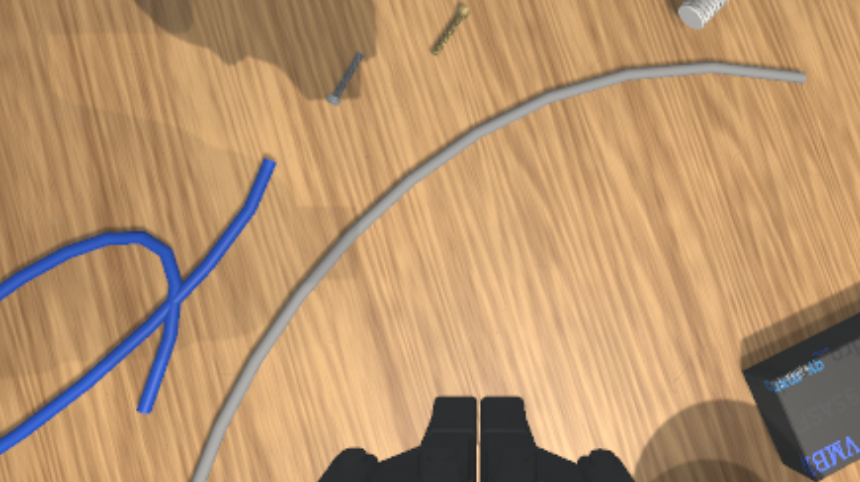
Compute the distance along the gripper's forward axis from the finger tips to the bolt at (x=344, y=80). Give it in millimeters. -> 186mm
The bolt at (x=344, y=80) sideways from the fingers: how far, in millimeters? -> left by 65mm
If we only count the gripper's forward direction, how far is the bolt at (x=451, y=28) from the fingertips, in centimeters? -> 19.6cm
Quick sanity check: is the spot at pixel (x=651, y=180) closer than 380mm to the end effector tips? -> yep
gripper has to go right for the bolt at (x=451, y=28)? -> nope
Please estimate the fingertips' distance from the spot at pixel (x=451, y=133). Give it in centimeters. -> 20.2cm
